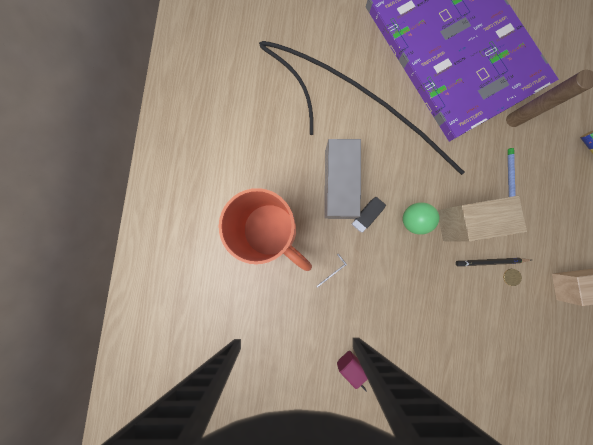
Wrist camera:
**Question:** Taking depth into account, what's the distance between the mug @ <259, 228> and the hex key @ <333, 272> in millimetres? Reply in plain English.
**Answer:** approx 122 mm

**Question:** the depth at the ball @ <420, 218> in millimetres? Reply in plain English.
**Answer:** 290 mm or so.

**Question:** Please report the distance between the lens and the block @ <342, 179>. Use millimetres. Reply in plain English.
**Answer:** Somewhere near 296 mm.

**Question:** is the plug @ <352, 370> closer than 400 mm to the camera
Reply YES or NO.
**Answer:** YES

